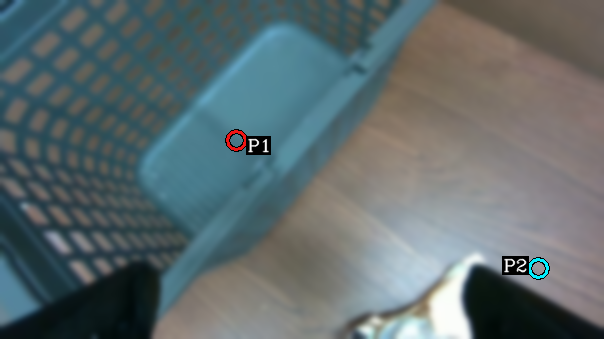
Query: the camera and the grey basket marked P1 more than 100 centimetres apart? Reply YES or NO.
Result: NO
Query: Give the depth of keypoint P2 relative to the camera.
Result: 41.0 centimetres
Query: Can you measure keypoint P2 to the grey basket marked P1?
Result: 46.2 centimetres
